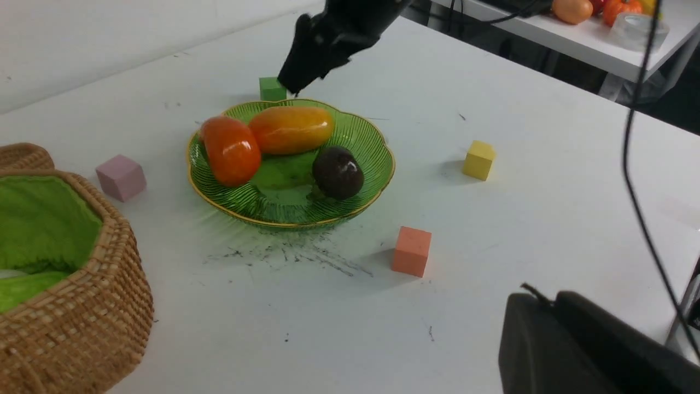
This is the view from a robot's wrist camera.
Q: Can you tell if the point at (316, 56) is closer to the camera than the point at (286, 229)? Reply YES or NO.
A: YES
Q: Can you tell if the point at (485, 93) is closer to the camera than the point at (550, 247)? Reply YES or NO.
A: NO
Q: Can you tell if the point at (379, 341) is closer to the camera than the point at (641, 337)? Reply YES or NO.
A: NO
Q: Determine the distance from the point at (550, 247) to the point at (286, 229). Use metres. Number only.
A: 0.302
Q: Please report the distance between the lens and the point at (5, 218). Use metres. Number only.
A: 0.425
